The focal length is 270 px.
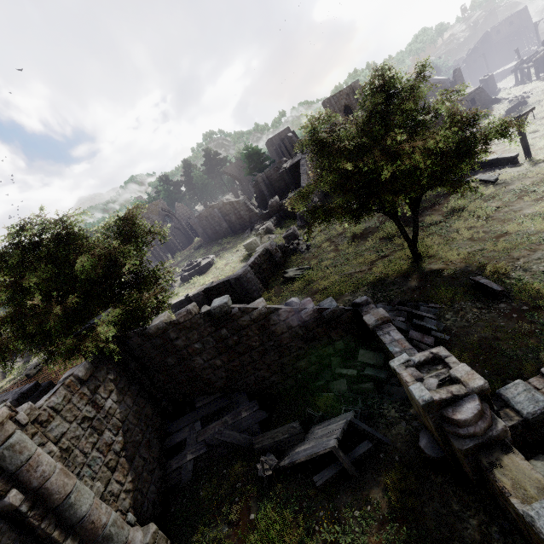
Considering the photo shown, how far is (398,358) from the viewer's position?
6.65 meters

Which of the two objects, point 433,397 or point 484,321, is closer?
point 433,397

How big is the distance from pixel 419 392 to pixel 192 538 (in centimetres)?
751

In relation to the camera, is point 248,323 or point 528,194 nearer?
point 248,323

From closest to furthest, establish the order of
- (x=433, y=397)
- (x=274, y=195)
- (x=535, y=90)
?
(x=433, y=397)
(x=535, y=90)
(x=274, y=195)

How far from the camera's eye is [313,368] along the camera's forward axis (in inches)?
439

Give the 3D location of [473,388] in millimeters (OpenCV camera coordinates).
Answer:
(4037, 2323, 5470)

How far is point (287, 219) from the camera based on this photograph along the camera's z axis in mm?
38272

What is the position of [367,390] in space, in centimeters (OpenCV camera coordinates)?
(340, 420, 968)

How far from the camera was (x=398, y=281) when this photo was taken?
14543 mm

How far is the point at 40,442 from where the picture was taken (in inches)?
255

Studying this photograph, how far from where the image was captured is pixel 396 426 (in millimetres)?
8227

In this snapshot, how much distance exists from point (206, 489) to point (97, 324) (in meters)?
6.70

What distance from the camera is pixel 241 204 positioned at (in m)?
40.3

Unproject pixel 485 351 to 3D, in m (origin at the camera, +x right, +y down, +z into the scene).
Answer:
(7.18, 2.67, 9.18)

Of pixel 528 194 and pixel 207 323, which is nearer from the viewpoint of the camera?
pixel 207 323

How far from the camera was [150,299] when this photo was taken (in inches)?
444

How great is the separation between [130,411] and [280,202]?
3227 cm

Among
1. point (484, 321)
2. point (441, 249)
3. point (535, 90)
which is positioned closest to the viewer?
point (484, 321)

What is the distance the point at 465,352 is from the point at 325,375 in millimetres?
5033

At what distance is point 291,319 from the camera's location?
1049 cm

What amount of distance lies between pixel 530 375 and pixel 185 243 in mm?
49641

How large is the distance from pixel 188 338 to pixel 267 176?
4078cm
